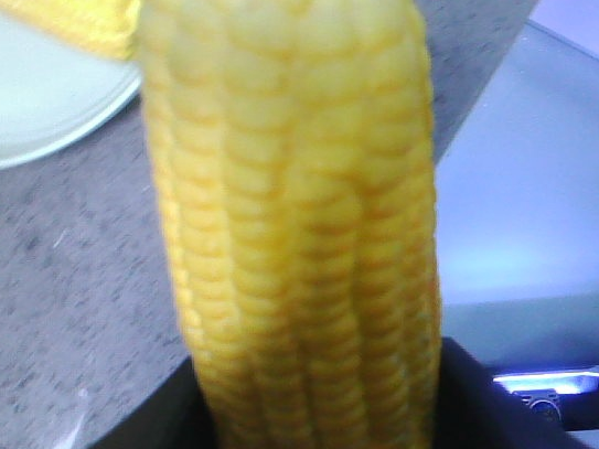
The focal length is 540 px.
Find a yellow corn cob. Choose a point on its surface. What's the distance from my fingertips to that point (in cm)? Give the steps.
Where the fingertips would meet: pixel (323, 378), depth ~ 12.0 cm
Yellow corn cob: pixel (287, 106), depth ~ 7.0 cm
Ahead = object depth - fingertip depth = 7.0 - 12.0 = -5.0 cm
Right of the fingertips ~ -0.5 cm
Down from the fingertips ~ -4.7 cm
Total distance = sqrt(ahead**2 + right**2 + down**2) = sqrt((-5.0)**2 + (-0.5)**2 + (-4.7)**2) = 6.9 cm
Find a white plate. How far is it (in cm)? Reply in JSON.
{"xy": [32, 75], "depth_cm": 18.9}
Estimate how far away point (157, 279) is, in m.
0.251
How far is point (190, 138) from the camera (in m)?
0.074
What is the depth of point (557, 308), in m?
1.011
